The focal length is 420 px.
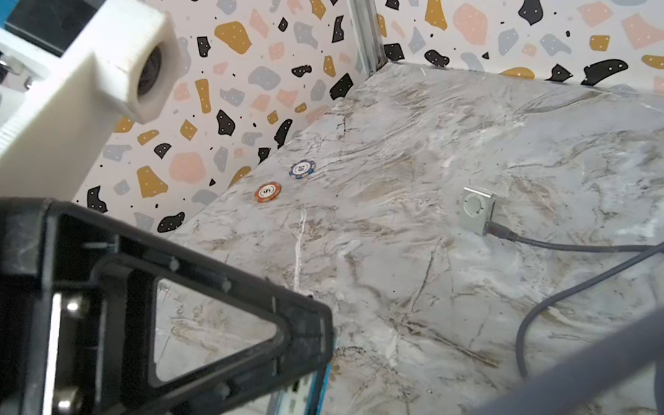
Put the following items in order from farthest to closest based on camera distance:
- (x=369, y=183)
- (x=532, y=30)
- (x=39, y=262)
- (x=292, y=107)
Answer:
(x=292, y=107) > (x=532, y=30) > (x=369, y=183) > (x=39, y=262)

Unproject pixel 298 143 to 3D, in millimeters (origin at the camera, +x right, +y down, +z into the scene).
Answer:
(-57, -96, 669)

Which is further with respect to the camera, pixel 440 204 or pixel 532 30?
pixel 532 30

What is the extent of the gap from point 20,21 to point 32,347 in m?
0.095

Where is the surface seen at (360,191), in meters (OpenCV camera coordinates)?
(0.032, -0.020, 0.537)

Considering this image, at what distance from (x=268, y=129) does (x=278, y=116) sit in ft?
0.094

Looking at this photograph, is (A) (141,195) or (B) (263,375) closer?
(B) (263,375)

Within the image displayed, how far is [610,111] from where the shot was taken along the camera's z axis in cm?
51.7

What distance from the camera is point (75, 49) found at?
0.124 metres

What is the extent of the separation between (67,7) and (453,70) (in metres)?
0.647

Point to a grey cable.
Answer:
(508, 402)

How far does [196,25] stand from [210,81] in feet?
0.255

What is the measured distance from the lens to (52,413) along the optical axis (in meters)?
0.090

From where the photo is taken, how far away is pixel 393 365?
35.6 centimetres

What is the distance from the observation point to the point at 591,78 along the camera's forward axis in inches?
23.12

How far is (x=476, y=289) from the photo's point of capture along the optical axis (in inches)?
15.30

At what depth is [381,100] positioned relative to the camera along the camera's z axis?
688mm

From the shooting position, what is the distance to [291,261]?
0.480 m
